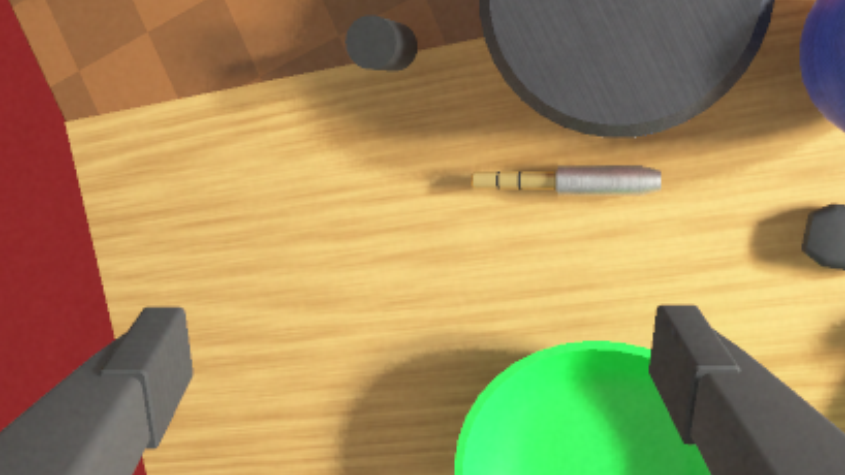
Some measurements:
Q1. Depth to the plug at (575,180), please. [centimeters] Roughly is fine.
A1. around 25 cm

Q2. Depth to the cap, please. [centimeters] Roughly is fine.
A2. around 24 cm

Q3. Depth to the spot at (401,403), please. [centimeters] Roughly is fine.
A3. around 29 cm

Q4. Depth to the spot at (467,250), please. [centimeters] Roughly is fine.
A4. around 28 cm

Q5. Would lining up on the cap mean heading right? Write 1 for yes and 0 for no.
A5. 0

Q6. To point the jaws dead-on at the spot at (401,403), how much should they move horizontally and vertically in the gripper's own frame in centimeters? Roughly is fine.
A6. left by 1 cm / down by 9 cm

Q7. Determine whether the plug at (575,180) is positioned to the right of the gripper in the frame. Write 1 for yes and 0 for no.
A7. 1

